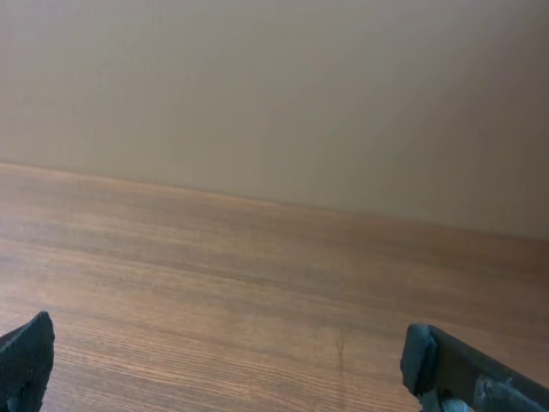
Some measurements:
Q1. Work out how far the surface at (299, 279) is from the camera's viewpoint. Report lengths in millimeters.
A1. 442

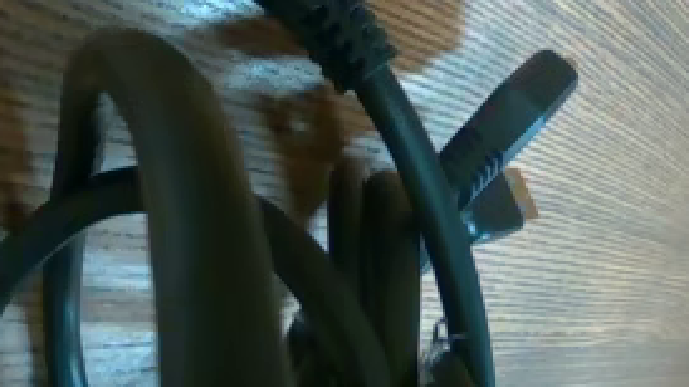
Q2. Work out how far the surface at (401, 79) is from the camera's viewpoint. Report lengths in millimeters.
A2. 164

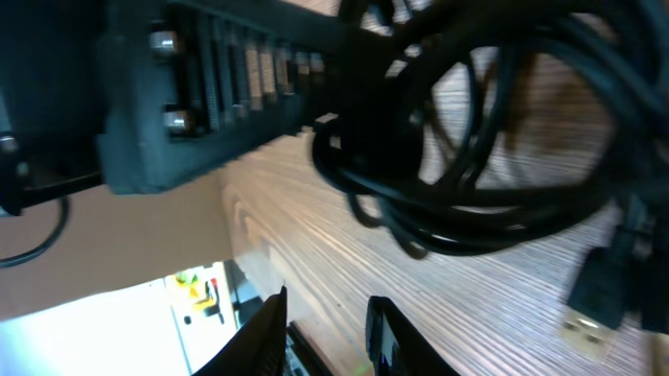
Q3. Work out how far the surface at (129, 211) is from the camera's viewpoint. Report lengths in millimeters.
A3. 743

